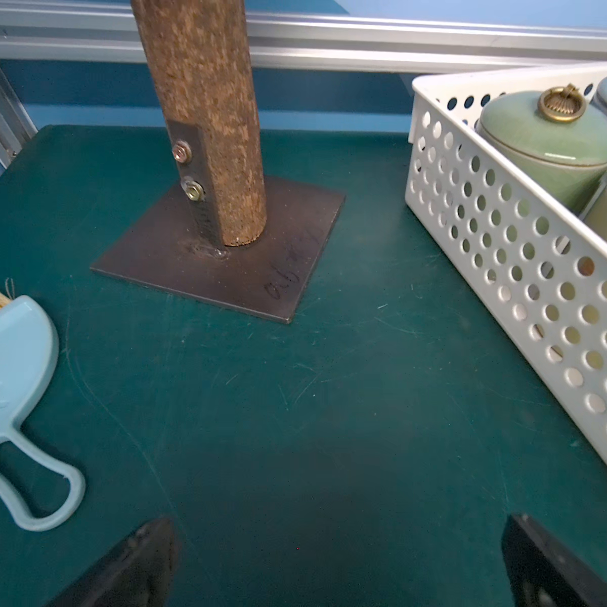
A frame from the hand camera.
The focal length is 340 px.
I'd like the distance from the camera to the unreadable handwritten scrawl near 290,267. (in m) 0.232 m.
How far left or right should I steer the arm to line up with the unreadable handwritten scrawl near 290,267, in m? 0.035 m left.
